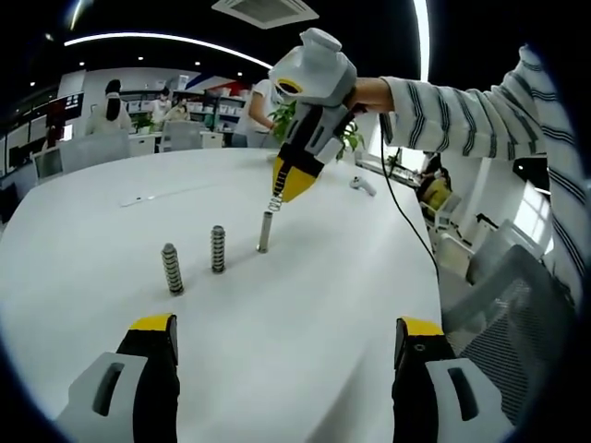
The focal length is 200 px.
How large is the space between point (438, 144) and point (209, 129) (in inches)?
176.33

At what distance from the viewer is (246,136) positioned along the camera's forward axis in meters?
1.39

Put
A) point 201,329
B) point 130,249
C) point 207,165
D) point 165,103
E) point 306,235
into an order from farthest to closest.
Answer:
1. point 165,103
2. point 207,165
3. point 306,235
4. point 130,249
5. point 201,329

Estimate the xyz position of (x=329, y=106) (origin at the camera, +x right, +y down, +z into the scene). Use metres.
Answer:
(0.042, -0.132, 0.178)

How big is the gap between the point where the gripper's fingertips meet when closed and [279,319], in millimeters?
74

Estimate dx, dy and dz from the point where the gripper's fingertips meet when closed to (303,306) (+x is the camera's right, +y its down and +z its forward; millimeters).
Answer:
(11, 27, 86)

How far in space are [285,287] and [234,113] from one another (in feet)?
20.01

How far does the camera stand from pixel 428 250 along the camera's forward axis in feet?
1.27

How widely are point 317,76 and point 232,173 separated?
526 millimetres

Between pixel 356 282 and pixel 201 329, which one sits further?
pixel 356 282

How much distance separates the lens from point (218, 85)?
464.6 centimetres

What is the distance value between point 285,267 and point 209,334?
13.7 cm

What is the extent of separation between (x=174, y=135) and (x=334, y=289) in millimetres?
2633

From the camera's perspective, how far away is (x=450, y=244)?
3.130 ft

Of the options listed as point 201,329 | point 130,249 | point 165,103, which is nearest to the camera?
point 201,329

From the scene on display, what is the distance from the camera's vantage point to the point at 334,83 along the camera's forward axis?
146 millimetres

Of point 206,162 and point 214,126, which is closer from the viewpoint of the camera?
point 206,162

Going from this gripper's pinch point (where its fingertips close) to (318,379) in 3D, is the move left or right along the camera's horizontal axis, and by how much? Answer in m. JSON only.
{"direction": "right", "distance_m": 0.020}

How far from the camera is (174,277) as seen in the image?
0.16m

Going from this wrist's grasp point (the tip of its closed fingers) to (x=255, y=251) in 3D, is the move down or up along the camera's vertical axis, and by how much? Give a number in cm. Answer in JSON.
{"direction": "up", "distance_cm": 2.7}

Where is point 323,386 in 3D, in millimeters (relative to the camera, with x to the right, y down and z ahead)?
(28, 131, 122)

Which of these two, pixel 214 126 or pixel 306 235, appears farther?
pixel 214 126

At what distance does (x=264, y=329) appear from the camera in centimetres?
16.6

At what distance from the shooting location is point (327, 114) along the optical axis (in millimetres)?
183

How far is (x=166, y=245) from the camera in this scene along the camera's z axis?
0.15 m

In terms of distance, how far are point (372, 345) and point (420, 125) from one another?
10.23 inches

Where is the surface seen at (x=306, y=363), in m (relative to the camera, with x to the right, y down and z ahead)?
(0.014, 0.118, 0.141)
